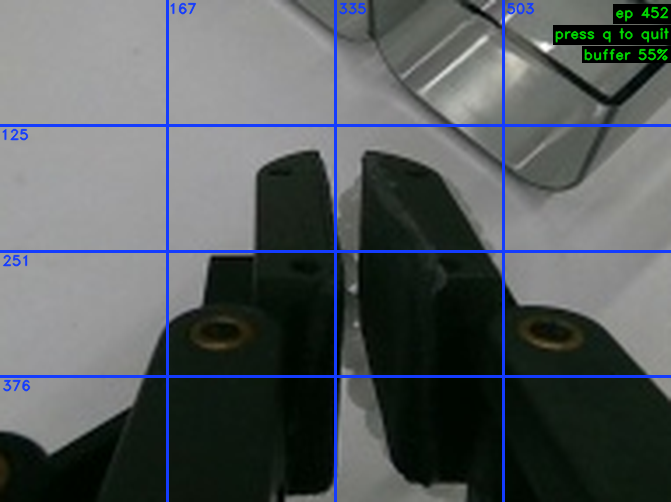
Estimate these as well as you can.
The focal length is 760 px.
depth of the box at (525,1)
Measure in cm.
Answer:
19.7 cm.
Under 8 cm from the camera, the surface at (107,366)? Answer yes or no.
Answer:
No.
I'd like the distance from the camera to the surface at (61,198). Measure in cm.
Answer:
18.5 cm.
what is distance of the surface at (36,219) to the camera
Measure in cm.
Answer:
18.3 cm.
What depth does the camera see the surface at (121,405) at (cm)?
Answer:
16.3 cm.
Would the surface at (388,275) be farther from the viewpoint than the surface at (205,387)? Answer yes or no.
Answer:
Yes.
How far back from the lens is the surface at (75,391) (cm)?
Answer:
16.5 cm.
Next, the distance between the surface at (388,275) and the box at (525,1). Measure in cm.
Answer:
12.8 cm.
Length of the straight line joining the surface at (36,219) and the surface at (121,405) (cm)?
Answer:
5.3 cm.
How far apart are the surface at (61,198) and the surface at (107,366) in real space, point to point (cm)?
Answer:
4.6 cm.
